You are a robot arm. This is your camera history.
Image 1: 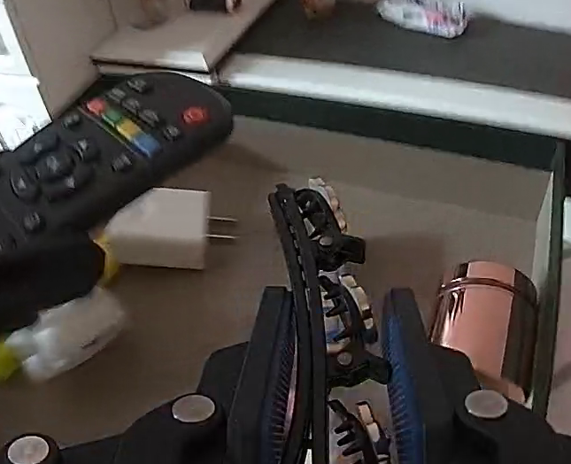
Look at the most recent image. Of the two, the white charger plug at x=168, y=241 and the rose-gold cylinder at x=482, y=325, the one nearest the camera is the rose-gold cylinder.
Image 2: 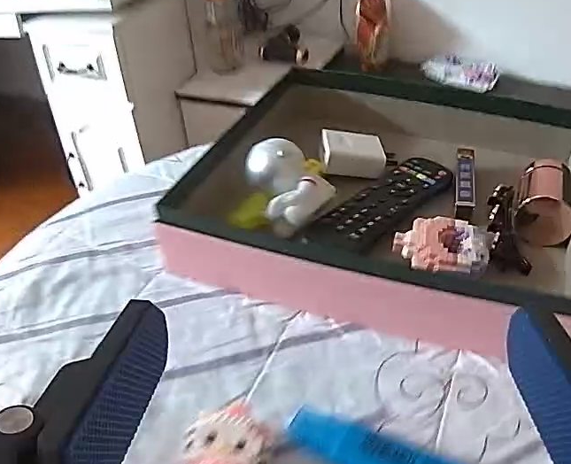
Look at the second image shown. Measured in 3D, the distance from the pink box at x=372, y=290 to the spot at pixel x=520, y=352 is twenty-one centimetres.
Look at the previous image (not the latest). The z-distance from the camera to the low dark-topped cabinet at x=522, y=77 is ninety centimetres.
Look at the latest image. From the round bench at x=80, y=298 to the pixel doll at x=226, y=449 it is eighteen centimetres.
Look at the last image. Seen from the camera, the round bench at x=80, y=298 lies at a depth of thirty-eight centimetres.
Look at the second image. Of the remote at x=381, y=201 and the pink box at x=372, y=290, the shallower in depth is the pink box.
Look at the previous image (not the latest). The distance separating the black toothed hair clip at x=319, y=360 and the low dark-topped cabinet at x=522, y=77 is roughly ninety-four centimetres.
